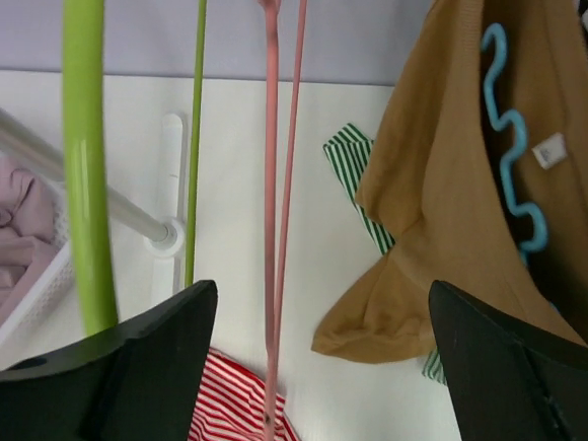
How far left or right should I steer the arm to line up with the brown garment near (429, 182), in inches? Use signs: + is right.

3.9

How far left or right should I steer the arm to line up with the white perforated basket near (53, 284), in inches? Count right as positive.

-12.2

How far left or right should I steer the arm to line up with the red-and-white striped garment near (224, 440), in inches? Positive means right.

-4.8

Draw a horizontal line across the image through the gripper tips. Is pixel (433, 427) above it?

Nope.

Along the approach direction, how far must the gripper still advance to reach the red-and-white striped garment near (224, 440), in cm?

3.9

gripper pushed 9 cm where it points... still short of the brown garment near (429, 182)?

Yep.

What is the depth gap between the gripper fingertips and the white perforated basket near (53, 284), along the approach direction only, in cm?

16.8

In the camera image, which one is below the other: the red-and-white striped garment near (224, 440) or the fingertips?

The red-and-white striped garment near (224, 440).

